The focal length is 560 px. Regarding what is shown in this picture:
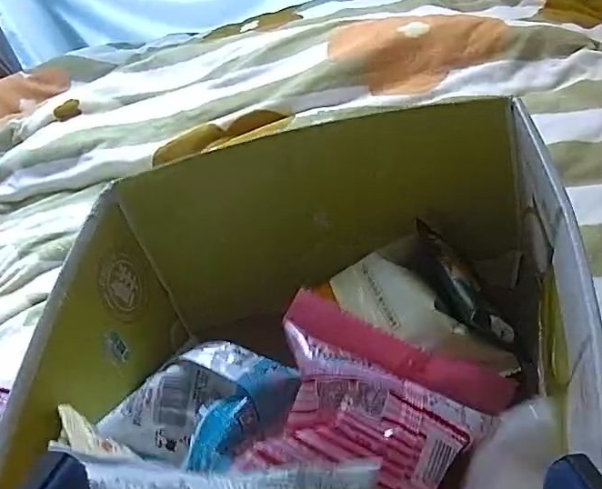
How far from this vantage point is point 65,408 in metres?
0.244

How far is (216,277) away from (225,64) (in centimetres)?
70.3

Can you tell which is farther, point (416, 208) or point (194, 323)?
point (194, 323)

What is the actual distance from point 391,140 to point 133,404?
188 mm

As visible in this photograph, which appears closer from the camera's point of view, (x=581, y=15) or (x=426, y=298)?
(x=426, y=298)

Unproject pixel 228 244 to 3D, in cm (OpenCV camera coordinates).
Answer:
(-4.3, -0.1, 33.3)

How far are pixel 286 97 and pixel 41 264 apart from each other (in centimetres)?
45.2

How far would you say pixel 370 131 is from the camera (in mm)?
288

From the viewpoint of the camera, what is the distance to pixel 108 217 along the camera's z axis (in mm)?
310

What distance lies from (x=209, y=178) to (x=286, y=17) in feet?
2.861

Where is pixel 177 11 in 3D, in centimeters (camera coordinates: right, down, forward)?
(-32.1, -61.8, 136.3)

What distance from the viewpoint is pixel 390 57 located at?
31.35 inches

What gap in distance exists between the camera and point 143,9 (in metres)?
1.364

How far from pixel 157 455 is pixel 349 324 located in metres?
0.111

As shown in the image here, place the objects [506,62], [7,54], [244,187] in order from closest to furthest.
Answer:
[244,187]
[506,62]
[7,54]

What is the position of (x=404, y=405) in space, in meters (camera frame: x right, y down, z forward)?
(0.038, 0.059, 0.198)

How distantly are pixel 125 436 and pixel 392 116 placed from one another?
0.208 m

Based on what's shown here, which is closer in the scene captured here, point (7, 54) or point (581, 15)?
point (581, 15)

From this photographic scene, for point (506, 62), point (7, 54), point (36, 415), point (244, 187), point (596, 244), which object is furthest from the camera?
point (7, 54)

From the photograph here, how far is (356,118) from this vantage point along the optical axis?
28.6 cm

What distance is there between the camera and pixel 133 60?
1176mm

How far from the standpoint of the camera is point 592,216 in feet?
1.750

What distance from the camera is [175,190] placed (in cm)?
31.9
